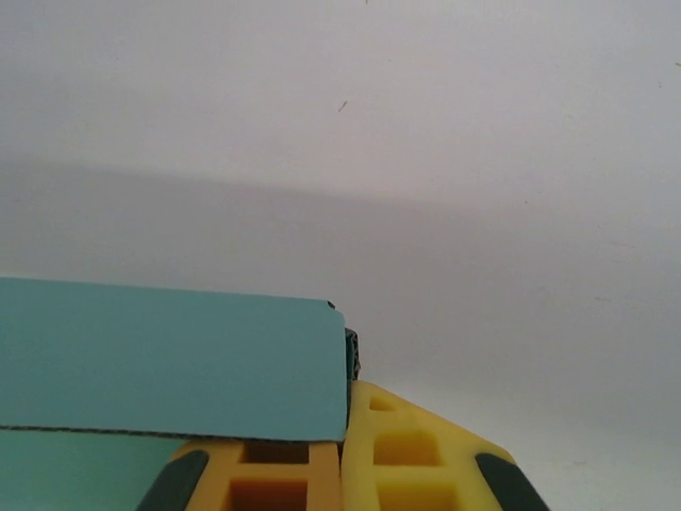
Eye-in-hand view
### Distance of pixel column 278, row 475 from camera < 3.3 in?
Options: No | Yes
Yes

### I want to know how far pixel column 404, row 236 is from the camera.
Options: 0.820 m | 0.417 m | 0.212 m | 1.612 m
0.212 m

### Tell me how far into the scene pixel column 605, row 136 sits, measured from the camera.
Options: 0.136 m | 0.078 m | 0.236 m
0.236 m

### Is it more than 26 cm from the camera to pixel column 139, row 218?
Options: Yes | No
No

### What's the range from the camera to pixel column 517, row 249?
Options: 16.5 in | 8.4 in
8.4 in

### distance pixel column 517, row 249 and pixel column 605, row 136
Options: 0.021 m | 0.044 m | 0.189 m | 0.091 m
0.091 m

